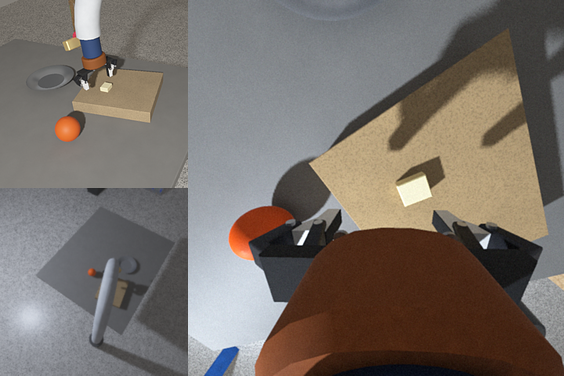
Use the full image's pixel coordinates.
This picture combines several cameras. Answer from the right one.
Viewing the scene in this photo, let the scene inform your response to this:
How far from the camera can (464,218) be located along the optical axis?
140 mm

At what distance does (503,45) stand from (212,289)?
1.531 ft

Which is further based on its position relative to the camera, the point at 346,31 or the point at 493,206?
the point at 493,206

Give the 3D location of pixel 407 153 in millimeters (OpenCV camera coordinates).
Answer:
(28, -30, 117)

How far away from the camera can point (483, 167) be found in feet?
0.399

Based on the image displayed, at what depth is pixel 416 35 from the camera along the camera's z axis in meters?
0.113

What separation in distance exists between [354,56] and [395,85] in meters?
0.043

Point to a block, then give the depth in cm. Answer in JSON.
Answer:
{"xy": [413, 188], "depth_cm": 11.6}

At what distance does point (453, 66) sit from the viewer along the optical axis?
0.096 meters

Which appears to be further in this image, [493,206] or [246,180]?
[246,180]

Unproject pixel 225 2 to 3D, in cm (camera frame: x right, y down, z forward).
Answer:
(-12.0, -14.8, 10.7)

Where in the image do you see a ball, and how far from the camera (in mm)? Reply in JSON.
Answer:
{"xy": [255, 228], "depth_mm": 124}

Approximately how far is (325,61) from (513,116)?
16.5 cm

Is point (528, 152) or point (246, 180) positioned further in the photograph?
point (246, 180)

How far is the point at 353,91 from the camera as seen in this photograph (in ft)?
0.417

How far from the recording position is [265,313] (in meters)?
0.246

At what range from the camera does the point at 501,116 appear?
0.107 m

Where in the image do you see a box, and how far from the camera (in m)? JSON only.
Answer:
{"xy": [448, 145], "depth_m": 0.115}

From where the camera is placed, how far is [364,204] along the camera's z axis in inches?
5.31

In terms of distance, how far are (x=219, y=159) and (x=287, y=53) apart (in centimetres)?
13.4
